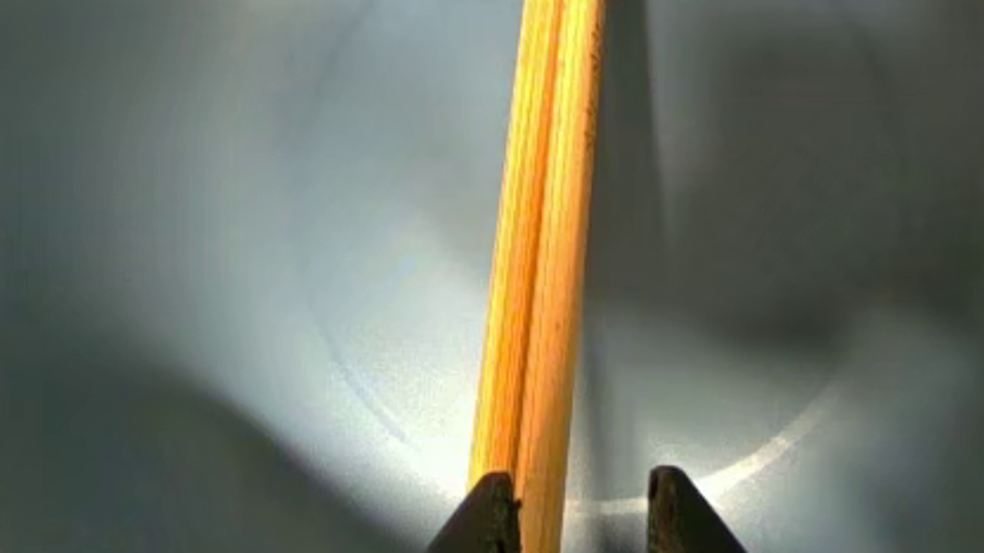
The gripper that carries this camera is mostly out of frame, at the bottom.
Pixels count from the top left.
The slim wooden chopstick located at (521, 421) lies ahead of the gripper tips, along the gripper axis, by 15 millimetres.
